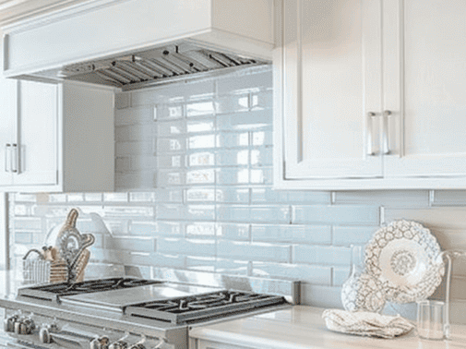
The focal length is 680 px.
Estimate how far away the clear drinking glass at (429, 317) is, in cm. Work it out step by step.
Opposite edges: (431, 299), (431, 339)
Actual size ≈ 11.7 cm
Size in pixels = 339 - 299 = 40 px
Depth = focal length * actual size / size in pixels = 680 * 11.7 / 40 = 198.9 cm
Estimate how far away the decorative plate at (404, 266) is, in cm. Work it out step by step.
Opposite edges: (403, 219), (403, 303)
Actual size ≈ 28.2 cm
Size in pixels = 303 - 219 = 84 px
Depth = focal length * actual size / size in pixels = 680 * 28.2 / 84 = 228.3 cm
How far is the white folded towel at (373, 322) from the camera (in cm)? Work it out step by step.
Opposite edges: (322, 318), (413, 327)
Actual size ≈ 27.7 cm
Size in pixels = sqrt((413 - 322)^2 + (327 - 318)^2) = 91 px
Depth = focal length * actual size / size in pixels = 680 * 27.7 / 91 = 207.0 cm
